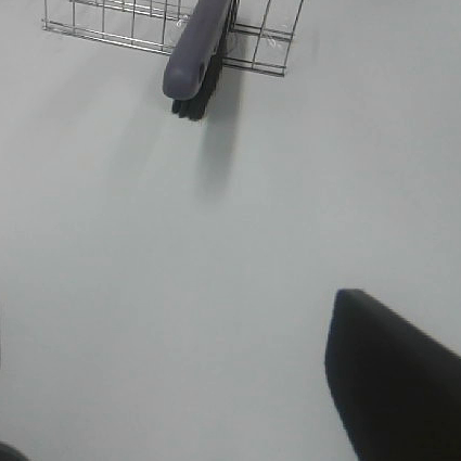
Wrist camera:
Input: In the wrist image, what vertical offset does the brush at column 199, row 36 have from the end effector's pointing axis?
Output: 2.8cm up
Input: Distance from the jaw tips to the brush at column 199, row 36 along the approach axis?
Output: 35.9cm
Input: Is the brush at column 199, row 36 leftward or rightward of the gripper?
Output: Right
